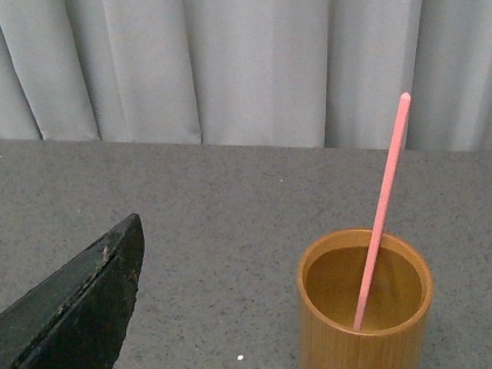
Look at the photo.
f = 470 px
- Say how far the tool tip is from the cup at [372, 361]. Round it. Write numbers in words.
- Twenty centimetres
